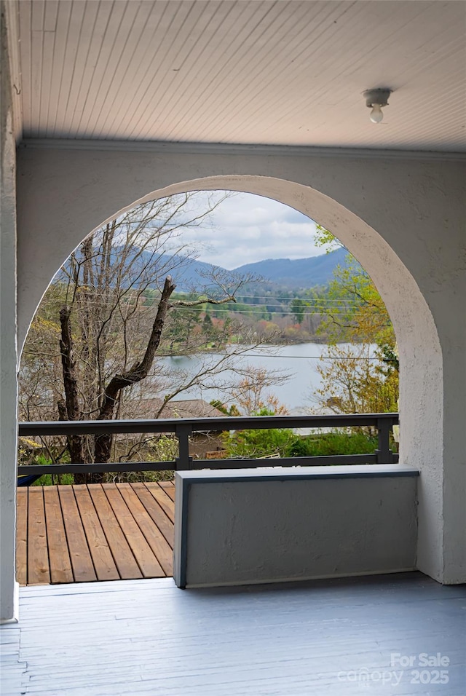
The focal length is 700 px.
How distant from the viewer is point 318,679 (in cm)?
291

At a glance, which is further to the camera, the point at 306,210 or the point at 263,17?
the point at 306,210

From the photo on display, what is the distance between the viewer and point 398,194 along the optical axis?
4.25 m

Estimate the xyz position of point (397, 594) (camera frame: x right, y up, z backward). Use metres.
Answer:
(0.92, -1.38, -3.90)

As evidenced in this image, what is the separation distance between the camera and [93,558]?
4453mm

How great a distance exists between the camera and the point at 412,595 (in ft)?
12.8

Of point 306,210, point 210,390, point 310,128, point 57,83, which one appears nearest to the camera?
point 57,83

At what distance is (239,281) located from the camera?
29.7ft

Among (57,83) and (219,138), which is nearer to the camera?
(57,83)

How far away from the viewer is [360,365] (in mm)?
9172

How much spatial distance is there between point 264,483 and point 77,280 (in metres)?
4.72

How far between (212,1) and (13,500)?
93.4 inches

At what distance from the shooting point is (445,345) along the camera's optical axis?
4.20 metres

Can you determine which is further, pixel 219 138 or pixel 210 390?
pixel 210 390

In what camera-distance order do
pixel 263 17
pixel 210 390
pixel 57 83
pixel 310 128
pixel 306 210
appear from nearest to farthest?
pixel 263 17
pixel 57 83
pixel 310 128
pixel 306 210
pixel 210 390

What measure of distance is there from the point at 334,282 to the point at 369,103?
6.44 metres

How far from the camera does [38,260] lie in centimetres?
373

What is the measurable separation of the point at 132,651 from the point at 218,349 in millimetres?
5625

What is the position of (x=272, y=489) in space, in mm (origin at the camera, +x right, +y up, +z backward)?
(235, -839, -4137)

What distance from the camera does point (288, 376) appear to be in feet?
29.5

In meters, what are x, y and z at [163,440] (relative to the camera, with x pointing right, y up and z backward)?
(-0.86, -1.14, -8.62)

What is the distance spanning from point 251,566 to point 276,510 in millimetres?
348

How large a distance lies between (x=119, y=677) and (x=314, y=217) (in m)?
2.98
